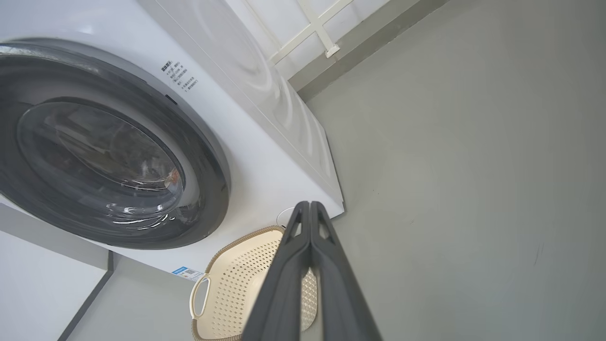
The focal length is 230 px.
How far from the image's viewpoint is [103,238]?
20.95 inches

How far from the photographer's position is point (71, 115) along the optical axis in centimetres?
36.4

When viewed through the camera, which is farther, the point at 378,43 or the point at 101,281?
the point at 101,281

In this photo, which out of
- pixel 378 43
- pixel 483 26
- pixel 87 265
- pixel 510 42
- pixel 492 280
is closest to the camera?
pixel 492 280

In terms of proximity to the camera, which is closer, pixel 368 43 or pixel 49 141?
pixel 49 141

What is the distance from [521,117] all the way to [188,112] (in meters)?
0.625

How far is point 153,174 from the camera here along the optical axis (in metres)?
0.531

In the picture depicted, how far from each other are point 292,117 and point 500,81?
1.647ft

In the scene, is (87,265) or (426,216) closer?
(426,216)

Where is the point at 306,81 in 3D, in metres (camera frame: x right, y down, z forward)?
(0.017, -0.409, 1.079)

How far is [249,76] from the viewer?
47.8 centimetres

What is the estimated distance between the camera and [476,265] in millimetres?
357

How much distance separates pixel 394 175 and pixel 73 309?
5.871ft

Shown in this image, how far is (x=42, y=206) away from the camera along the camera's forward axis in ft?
1.531

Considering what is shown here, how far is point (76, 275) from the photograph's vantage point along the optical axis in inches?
46.07

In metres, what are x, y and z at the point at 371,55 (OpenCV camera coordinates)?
(0.309, -0.504, 1.025)

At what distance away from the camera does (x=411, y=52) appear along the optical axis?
84.2 cm

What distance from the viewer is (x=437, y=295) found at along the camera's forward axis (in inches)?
14.43

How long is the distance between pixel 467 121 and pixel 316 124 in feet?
1.399

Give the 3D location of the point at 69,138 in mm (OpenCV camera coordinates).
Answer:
(-422, -56, 403)

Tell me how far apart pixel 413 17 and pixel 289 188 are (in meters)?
0.902

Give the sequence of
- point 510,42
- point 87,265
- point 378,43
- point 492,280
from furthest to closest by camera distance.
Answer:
point 87,265 > point 378,43 > point 510,42 > point 492,280

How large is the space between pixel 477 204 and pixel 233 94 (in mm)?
471
